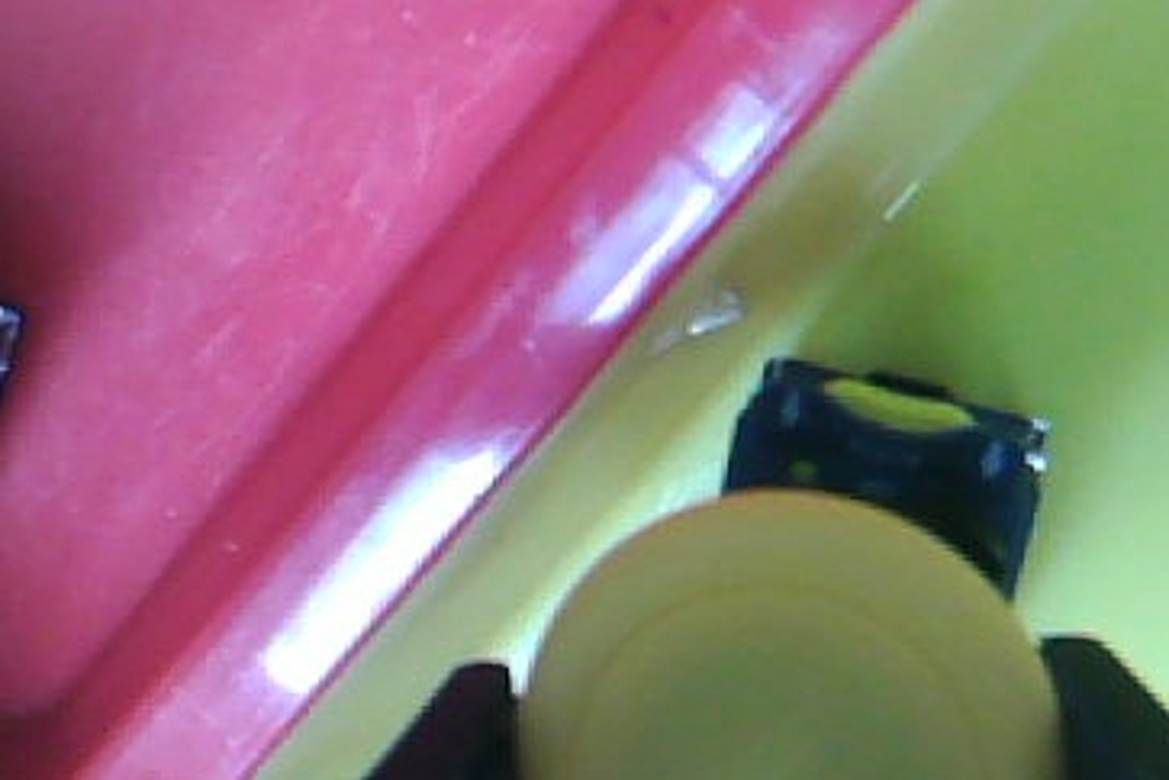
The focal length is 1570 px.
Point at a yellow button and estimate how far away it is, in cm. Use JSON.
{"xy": [790, 713], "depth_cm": 10.3}
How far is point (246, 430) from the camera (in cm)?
18.0
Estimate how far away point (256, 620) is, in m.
0.16
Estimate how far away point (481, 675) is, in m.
0.11
